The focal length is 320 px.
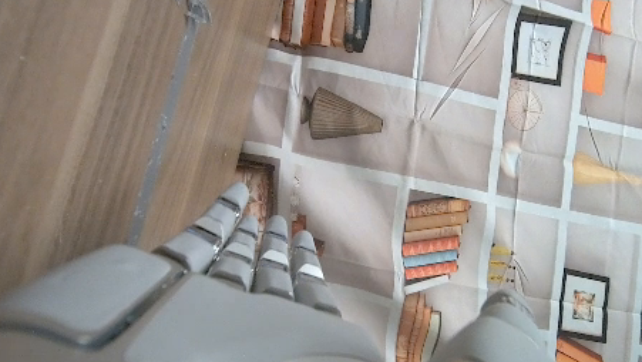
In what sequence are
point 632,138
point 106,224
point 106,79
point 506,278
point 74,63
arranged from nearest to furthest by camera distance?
point 74,63
point 106,79
point 106,224
point 506,278
point 632,138

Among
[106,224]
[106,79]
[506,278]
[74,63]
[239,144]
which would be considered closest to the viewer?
[74,63]

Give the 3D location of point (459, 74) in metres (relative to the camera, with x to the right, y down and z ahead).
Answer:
(0.231, -0.161, 0.552)

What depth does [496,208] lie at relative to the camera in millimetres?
537

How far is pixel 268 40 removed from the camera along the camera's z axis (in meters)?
0.520

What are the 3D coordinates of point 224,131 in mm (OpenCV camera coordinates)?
(-117, -53, 389)

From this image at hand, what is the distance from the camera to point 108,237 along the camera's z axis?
0.642 feet

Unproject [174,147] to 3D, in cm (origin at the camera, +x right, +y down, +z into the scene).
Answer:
(-11.9, -2.4, 26.1)

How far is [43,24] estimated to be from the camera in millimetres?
127

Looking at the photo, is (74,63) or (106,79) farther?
(106,79)

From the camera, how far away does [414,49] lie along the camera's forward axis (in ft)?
1.797

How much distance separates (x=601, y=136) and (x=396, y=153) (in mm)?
377

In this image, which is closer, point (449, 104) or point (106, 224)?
point (106, 224)

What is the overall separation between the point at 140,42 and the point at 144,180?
0.083 metres

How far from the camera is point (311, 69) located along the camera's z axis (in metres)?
0.531

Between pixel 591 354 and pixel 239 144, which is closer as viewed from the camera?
pixel 239 144

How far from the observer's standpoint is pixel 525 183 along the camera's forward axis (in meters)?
0.547

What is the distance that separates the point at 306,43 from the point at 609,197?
0.585m

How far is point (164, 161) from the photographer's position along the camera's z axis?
25.0cm

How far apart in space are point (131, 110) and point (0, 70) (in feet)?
0.262

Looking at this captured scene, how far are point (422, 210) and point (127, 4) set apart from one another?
462 mm

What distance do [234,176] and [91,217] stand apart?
321mm

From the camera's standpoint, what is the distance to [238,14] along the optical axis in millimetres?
353
